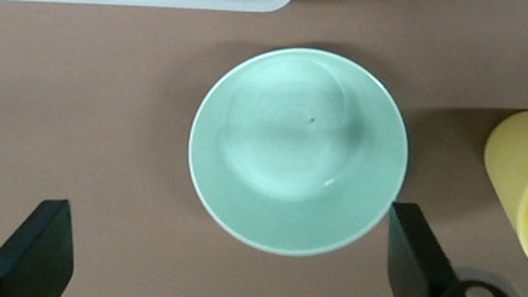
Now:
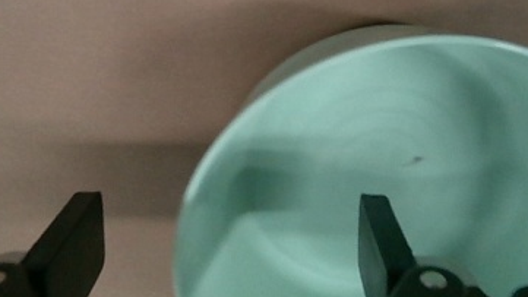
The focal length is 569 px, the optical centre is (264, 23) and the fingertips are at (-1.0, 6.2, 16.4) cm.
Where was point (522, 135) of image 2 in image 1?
[361, 105]
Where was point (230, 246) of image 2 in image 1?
[218, 163]
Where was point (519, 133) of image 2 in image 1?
[360, 105]
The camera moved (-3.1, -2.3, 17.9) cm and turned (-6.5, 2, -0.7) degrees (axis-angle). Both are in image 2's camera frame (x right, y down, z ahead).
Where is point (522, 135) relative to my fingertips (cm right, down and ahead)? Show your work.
Same point in image 1: (361, 105)
Lens distortion: small
Corrected for the turn = (361, 105) rotated by (6.5, -2, 0.7) degrees = (339, 41)
Shift in x = 339 - 522 = -183 px
Pixels from centre = 339 - 264 = 75 px
Depth = (focal length · move right - pixels from centre · move ahead) / shift = (569 · (-3.1) - 75 · 17.9) / (-183) = (-1763.9 - 1342.5) / (-183) = -3106.4 / (-183) = 17.0 cm
Right of the camera = (x - centre x) · depth / focal length = (522 - 264) · 17.0 / 569 = 7.7 cm
Down from the camera = (y - centre y) · depth / focal length = (135 - 23) · 17.0 / 569 = 3.3 cm
Offset = (right, down, depth) - fingertips = (7.7, 3.3, 17.0) - (-1.0, 6.2, 16.4) = (8.7, -2.9, 0.6) cm
Would closing now pinch that exact spot? no
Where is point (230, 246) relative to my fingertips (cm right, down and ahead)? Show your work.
Same point in image 1: (218, 163)
Lens distortion: small
Corrected for the turn = (218, 163) rotated by (6.5, -2, 0.7) degrees = (198, 96)
Shift in y = 96 - 246 = -150 px
Pixels from centre = 96 - 23 = 73 px
Depth = (focal length · move down - pixels from centre · move ahead) / shift = (569 · (-2.3) - 73 · 17.9) / (-150) = (-1308.7 - 1306.7) / (-150) = -2615.4 / (-150) = 17.4 cm
Right of the camera = (x - centre x) · depth / focal length = (230 - 264) · 17.4 / 569 = -1.0 cm
Down from the camera = (y - centre y) · depth / focal length = (246 - 23) · 17.4 / 569 = 6.8 cm
Offset = (right, down, depth) - fingertips = (-1.0, 6.8, 17.4) - (-1.0, 6.2, 16.4) = (0.0, 0.6, 1.0) cm
Would closing now pinch that exact spot? maybe
